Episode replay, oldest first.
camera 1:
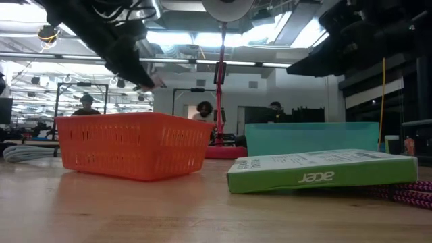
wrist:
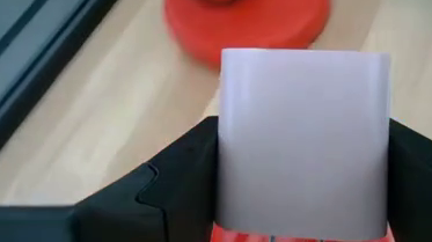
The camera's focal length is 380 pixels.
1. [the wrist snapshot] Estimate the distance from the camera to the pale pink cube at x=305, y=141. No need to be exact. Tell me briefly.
Close to 3 inches.
